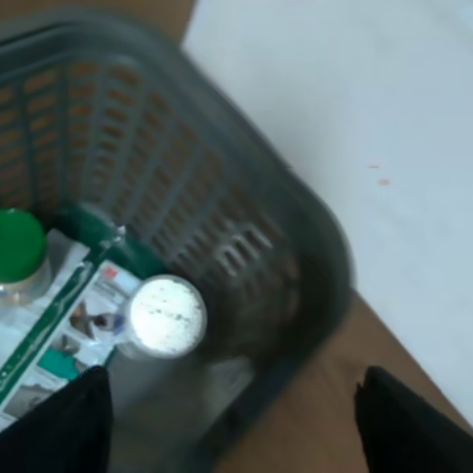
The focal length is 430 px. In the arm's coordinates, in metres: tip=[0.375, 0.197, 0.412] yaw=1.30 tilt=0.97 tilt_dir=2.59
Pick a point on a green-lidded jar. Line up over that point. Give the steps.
Green-lidded jar: pixel (4, 237)
Spot straight below the gripper: (82, 432)
Gap right in the image ~ -0.100 m
Gap up in the image ~ 0.158 m
Image right, in the arm's axes = (cos(yaw), sin(yaw)) = (cos(1.30), sin(1.30)) = (0.267, 0.964)
Image up, in the arm's axes = (-sin(yaw), cos(yaw)) = (-0.964, 0.267)
Move = gap right * image right + gap up * image up = -0.100 * (0.267, 0.964) + 0.158 * (-0.964, 0.267) = (-0.179, -0.054) m
New position = tip + move = (0.375, 0.197) + (-0.179, -0.054) = (0.196, 0.143) m
Length of the move = sqrt((-0.179)**2 + (-0.054)**2) = 0.187 m
Lined up to begin with (within 0.02 m)? 0.187 >= 0.02, so no
